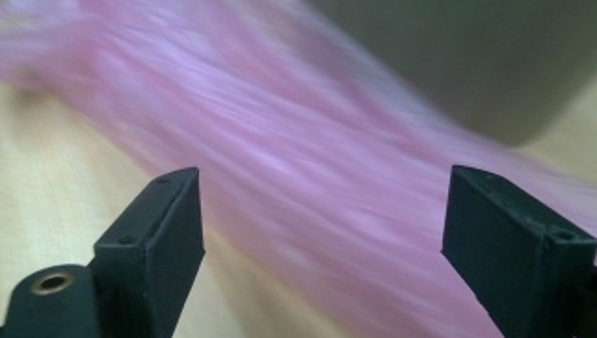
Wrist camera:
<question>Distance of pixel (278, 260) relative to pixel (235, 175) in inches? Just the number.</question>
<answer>1.9</answer>
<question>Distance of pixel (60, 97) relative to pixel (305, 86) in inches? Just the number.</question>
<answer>5.4</answer>
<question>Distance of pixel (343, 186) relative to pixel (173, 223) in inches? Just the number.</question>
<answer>4.9</answer>
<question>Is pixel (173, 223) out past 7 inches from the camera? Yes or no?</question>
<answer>no</answer>
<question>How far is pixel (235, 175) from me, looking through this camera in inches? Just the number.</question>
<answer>7.6</answer>
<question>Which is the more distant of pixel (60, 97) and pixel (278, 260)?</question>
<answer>pixel (60, 97)</answer>
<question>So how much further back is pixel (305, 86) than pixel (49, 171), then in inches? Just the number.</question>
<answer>1.6</answer>
